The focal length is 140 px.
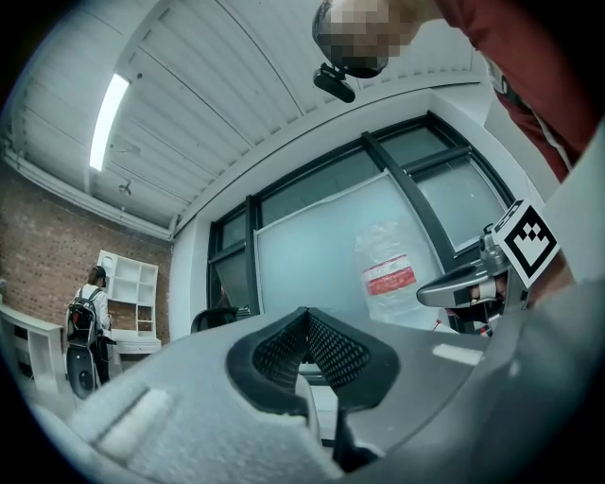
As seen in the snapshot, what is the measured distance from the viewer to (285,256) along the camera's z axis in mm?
1411

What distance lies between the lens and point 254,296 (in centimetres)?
135.4

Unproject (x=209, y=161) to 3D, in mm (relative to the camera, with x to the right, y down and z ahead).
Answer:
(-1235, -1028, 1516)

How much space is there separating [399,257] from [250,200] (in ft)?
6.154

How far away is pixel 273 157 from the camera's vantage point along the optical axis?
1467 mm

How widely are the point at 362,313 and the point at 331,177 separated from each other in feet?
4.630

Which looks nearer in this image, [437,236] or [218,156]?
[437,236]

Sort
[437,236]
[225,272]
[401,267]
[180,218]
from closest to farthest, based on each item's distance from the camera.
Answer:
1. [401,267]
2. [437,236]
3. [225,272]
4. [180,218]

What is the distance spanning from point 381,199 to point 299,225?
81.9 cm

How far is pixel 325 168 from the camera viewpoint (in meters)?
1.622

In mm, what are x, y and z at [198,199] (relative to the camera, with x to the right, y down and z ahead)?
(-1729, -653, 1963)

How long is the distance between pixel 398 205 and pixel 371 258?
2.873 feet

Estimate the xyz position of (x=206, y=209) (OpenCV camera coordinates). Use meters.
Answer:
(-1.512, -0.474, 1.931)

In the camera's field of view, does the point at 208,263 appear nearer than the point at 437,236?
No

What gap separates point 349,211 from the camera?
49.05 inches

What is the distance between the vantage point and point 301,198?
1653 millimetres

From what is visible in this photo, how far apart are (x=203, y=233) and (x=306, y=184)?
1.773 m

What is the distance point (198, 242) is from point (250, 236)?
1019mm

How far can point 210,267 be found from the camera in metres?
1.876

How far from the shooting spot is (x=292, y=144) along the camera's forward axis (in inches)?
54.22

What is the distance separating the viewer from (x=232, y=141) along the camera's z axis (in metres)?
1.385

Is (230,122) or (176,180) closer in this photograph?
(230,122)

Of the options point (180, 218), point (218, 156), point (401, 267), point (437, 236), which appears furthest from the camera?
point (180, 218)
